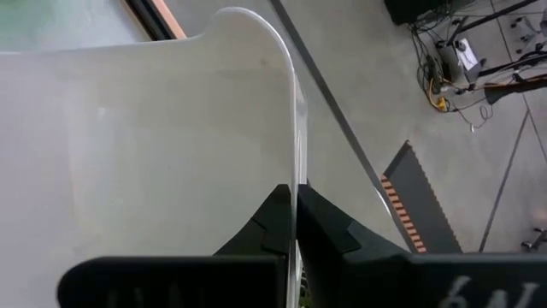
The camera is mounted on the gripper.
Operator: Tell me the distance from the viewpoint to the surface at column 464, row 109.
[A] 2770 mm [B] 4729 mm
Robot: A
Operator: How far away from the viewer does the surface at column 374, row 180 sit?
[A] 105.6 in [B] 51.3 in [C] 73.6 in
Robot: C
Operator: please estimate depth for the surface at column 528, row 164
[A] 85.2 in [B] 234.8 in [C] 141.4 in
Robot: C
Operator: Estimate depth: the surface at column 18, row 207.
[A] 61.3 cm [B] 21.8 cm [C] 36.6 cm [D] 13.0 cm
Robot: B
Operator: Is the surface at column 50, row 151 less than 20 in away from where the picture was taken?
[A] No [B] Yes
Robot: B
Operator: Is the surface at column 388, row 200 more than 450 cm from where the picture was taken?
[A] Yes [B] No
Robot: B
